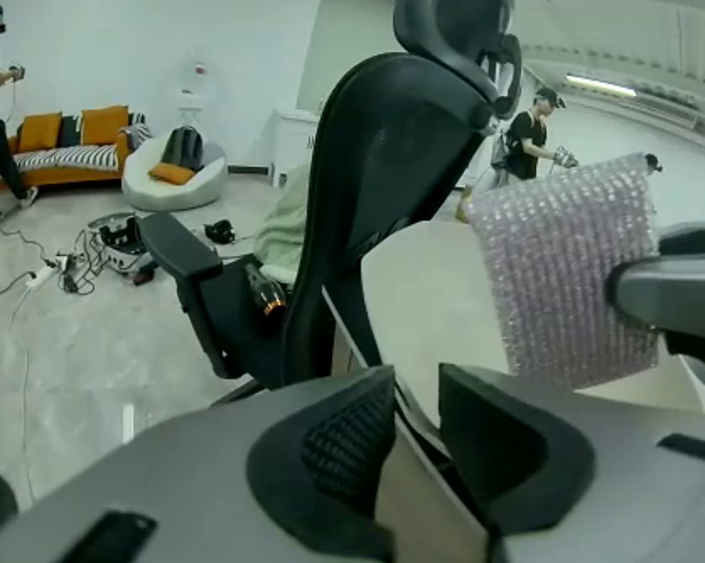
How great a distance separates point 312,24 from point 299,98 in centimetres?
86.5

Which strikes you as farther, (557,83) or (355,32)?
(557,83)

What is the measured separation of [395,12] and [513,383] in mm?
335

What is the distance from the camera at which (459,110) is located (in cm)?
23.6

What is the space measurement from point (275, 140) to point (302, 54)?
1.03 metres

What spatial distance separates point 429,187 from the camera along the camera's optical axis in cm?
55.2

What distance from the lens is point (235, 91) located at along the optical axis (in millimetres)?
2207

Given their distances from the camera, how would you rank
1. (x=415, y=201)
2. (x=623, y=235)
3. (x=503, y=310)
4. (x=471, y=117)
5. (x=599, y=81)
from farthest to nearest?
(x=599, y=81) > (x=415, y=201) > (x=471, y=117) > (x=503, y=310) > (x=623, y=235)

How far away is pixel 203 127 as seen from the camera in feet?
7.46

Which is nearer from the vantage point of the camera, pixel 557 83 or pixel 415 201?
pixel 415 201

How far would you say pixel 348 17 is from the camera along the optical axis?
81.73 inches

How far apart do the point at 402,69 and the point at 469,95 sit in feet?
0.44

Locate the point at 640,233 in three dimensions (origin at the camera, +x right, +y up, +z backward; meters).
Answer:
(0.121, 0.016, -0.064)

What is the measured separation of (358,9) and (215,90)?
74.85 inches

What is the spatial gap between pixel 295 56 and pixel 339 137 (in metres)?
3.13

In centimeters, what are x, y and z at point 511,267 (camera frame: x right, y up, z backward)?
(7.3, 0.5, -10.2)

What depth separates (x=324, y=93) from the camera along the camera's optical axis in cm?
261.6

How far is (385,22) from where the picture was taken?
221.1cm

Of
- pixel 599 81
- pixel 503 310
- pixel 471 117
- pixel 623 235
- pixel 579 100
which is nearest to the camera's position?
pixel 623 235

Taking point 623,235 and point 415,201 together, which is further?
point 415,201

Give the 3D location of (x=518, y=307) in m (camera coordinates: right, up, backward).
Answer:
(0.079, -0.015, -0.107)

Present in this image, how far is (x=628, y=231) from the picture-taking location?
6.7cm

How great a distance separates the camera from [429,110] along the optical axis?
8.48 inches
